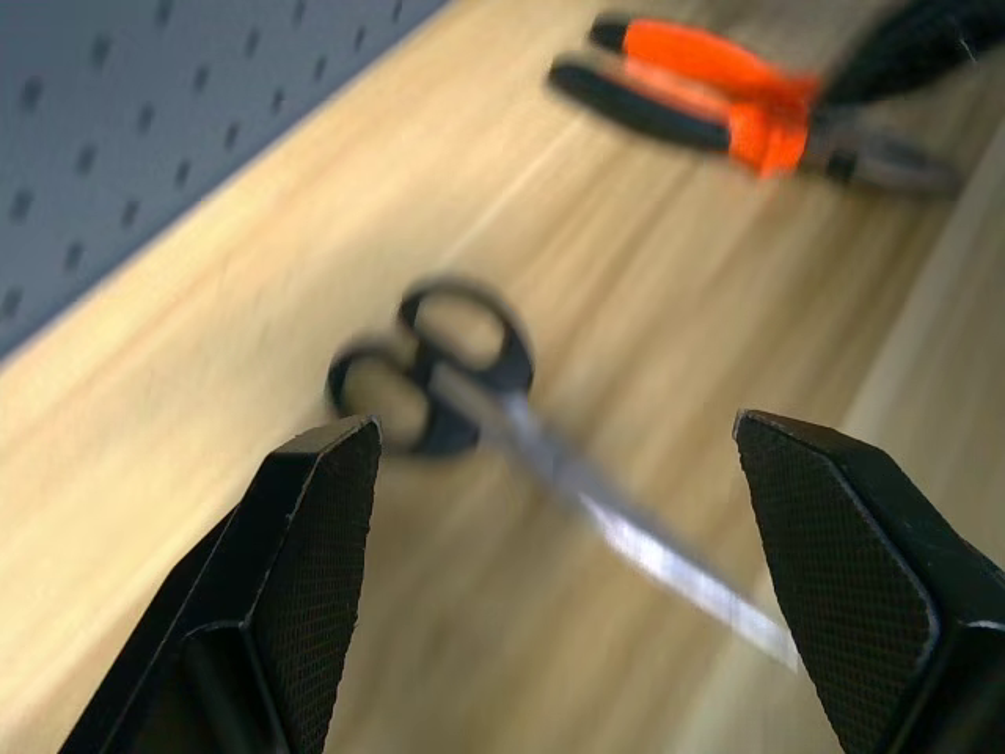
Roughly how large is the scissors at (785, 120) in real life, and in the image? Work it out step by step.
Real size ≈ 15.1 cm
Endpoints: (604, 58), (960, 180)
Apparent size = √((960 − 604)² + (180 − 58)²) = 376 px
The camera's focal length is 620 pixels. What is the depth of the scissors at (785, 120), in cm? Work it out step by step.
Distance from the camera = focal length × real size / apparent size = 620 × 15.1 / 376 = 24.9 cm
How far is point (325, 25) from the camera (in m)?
0.26
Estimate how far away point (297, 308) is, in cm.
21.9
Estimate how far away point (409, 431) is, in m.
0.19
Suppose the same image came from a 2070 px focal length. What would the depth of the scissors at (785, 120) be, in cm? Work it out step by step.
Distance from the camera = focal length × real size / apparent size = 2070 × 15.1 / 376 = 83.1 cm
